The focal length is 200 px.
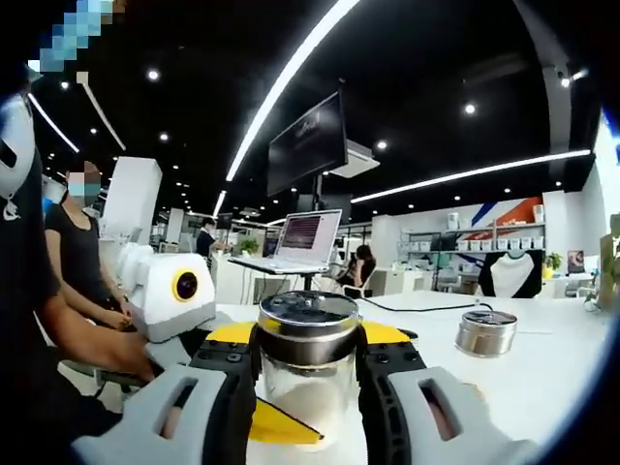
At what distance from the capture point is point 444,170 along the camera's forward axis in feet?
11.407

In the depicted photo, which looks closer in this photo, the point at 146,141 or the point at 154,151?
the point at 146,141

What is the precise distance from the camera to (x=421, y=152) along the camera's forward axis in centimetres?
315.8

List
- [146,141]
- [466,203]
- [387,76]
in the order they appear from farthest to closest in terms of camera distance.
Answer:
[466,203]
[146,141]
[387,76]

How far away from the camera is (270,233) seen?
19.052ft

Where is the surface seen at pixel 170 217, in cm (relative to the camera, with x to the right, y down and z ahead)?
(-436.6, -46.9, 544.6)

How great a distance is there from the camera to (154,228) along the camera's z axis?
16.795 ft

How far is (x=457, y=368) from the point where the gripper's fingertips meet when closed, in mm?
275

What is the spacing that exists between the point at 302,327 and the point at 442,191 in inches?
218.78

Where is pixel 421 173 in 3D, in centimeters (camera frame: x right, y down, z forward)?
(247.4, -127.4, 385.1)

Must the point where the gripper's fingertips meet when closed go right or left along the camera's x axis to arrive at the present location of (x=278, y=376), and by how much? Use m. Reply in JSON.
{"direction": "left", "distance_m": 0.026}

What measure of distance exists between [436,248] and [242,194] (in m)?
5.445

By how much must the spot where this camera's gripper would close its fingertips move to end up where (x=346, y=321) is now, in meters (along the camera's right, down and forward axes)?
(0.006, -0.014, -0.040)

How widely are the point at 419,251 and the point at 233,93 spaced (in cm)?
523.9

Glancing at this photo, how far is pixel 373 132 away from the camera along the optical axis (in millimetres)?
2956

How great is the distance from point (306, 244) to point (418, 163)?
12.213ft

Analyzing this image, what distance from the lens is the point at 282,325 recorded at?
8.4 cm

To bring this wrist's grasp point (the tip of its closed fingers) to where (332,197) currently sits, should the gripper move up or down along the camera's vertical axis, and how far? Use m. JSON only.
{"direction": "up", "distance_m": 0.425}

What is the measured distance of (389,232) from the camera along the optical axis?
535.9 centimetres

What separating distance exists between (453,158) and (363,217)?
3.082 m

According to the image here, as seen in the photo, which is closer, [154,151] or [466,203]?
[154,151]

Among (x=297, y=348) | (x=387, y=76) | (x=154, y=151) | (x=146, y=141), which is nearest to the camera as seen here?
(x=297, y=348)

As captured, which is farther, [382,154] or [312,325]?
[382,154]

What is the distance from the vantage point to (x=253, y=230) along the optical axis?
5918mm

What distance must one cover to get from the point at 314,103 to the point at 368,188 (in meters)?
2.955

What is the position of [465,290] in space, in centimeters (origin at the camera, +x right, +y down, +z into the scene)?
(318.8, 117.7, 313.1)

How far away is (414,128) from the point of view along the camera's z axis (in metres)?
2.602
